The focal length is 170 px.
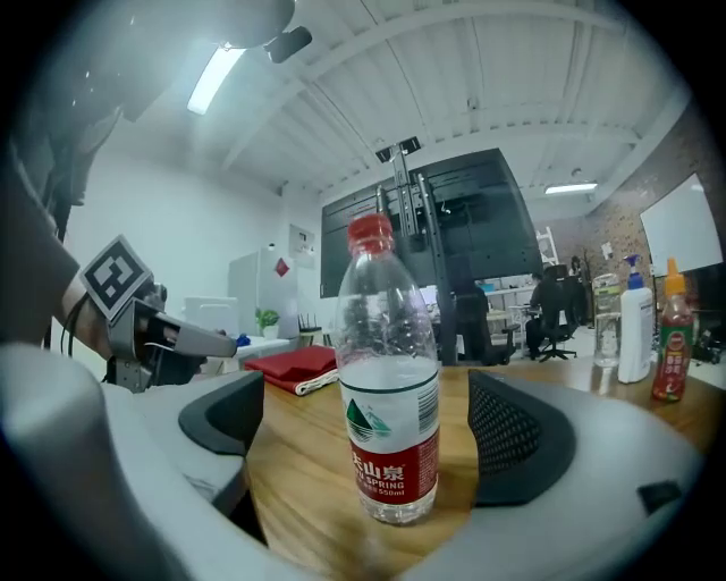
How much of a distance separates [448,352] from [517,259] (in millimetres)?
507

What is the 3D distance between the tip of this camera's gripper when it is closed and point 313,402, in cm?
28.2

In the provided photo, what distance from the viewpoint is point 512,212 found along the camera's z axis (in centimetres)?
62.6

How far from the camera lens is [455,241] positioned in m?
0.76

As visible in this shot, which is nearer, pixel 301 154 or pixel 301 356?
pixel 301 356

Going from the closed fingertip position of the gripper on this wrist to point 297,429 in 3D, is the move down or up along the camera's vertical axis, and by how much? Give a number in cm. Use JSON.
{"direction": "down", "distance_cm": 16.6}

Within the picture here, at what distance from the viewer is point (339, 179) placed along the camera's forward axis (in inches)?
104.12

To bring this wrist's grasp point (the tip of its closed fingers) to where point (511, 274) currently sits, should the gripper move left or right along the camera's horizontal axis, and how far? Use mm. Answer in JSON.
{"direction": "right", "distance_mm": 660}

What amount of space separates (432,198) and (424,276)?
0.37m

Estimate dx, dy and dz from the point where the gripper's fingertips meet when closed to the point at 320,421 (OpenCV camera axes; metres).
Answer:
(-0.058, 0.167, 0.130)

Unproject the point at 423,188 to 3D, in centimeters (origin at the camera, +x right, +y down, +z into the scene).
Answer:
(30.0, -46.8, 71.7)

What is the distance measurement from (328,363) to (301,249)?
2380 millimetres

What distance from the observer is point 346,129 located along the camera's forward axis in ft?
5.61

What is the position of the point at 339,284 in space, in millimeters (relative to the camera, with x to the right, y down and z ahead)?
(-129, -22, 1071)

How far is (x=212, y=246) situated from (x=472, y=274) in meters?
2.42

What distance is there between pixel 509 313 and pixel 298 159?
4200mm

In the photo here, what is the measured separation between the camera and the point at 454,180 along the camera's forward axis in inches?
30.38

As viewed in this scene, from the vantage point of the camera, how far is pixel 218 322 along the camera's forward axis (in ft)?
2.69

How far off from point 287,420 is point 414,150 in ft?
4.49

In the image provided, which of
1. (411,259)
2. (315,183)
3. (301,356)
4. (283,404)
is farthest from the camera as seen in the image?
(315,183)

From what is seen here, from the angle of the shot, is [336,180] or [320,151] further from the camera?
[336,180]

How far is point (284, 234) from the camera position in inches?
91.89

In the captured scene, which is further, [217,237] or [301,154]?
[301,154]

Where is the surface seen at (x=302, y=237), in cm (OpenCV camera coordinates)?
(-91.6, -79.3, 257.8)

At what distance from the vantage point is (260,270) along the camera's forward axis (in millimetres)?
1474

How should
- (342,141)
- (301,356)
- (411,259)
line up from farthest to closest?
(342,141) > (411,259) > (301,356)

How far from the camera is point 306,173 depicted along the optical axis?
2395 mm
